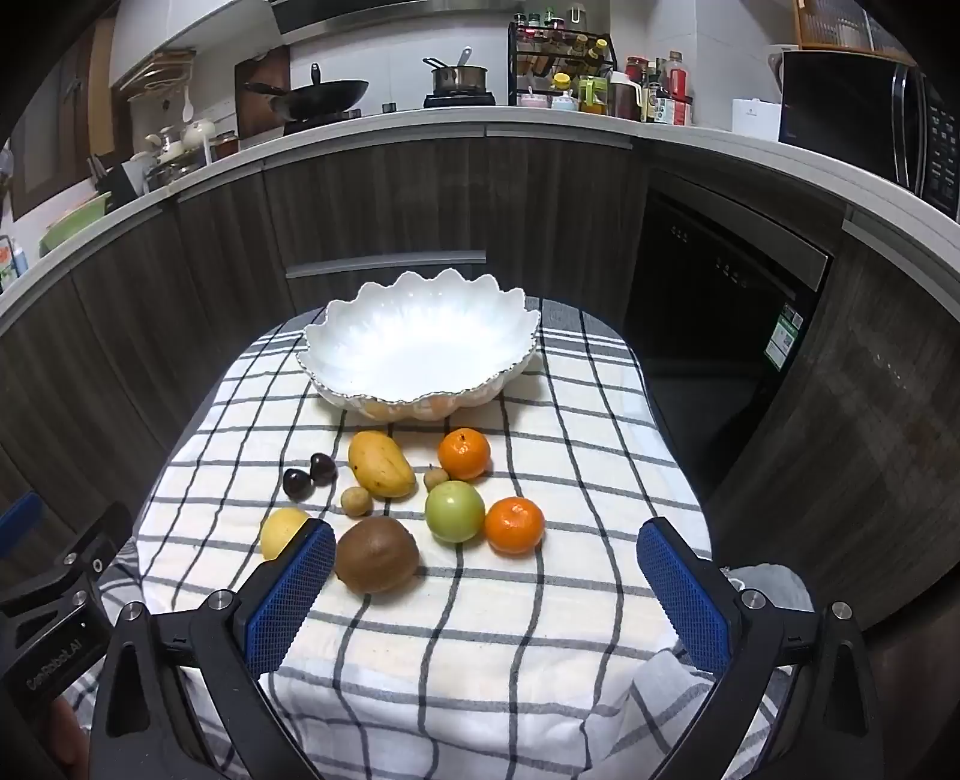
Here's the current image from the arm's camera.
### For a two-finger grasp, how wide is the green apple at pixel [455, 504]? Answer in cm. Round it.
5

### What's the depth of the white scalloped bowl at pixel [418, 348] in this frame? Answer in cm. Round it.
48

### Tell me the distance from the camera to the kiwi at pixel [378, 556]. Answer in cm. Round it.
23

